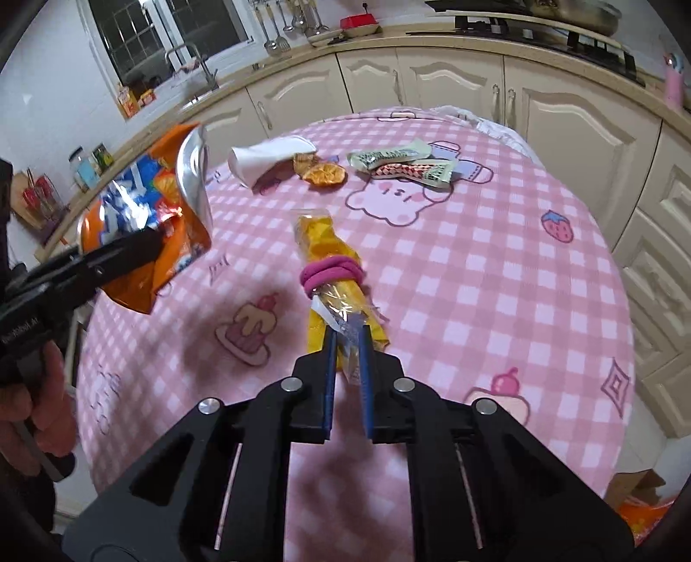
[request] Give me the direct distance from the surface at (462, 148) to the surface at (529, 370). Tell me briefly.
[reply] Taking depth into account, the surface at (462, 148) and the surface at (529, 370) are 21.6cm apart.
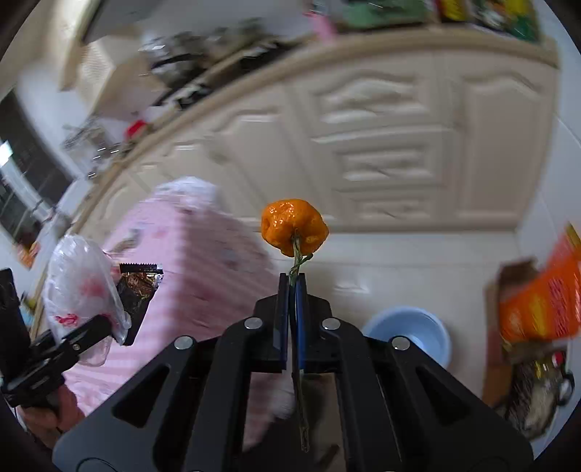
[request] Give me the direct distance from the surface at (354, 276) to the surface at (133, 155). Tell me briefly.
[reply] Taking depth into account, the surface at (354, 276) and the surface at (133, 155) are 131.2cm apart.
